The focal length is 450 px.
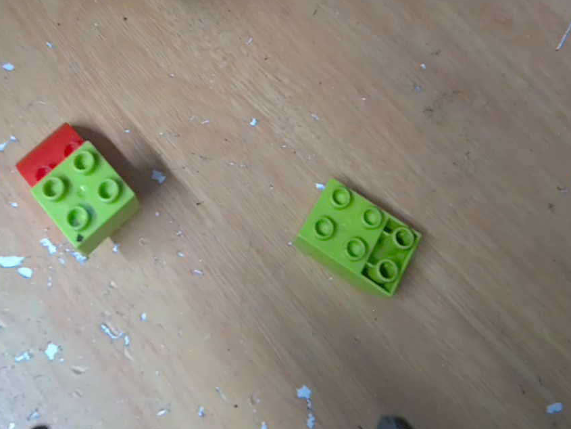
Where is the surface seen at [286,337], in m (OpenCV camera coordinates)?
(-0.002, 0.053, 0.218)

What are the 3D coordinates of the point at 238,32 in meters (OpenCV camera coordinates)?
(-0.028, -0.097, 0.253)

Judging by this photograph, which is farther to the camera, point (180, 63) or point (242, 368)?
point (180, 63)

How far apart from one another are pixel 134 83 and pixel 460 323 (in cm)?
19.8

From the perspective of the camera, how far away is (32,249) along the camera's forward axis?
0.205m

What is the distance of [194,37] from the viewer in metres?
0.248

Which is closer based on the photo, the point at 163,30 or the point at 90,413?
the point at 90,413

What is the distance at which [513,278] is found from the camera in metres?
0.246

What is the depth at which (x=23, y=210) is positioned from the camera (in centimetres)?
20.8

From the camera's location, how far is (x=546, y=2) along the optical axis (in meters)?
0.294

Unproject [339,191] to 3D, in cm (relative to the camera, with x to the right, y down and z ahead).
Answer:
(2.3, -1.1, 21.8)

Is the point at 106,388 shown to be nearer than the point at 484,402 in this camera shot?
Yes

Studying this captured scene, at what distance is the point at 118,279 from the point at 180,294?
0.030 meters

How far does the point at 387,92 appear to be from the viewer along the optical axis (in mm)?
260

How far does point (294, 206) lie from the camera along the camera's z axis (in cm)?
23.4

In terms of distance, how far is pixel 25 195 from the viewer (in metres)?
0.210

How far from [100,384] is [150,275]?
50 millimetres

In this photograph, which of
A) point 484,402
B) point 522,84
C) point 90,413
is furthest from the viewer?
point 522,84

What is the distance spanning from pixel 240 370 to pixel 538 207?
0.557 ft

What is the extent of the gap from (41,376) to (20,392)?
11 millimetres

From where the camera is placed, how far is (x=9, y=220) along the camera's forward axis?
0.206 m

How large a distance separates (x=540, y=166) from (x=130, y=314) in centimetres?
22.2

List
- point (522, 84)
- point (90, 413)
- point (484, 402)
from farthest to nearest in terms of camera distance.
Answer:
point (522, 84) → point (484, 402) → point (90, 413)
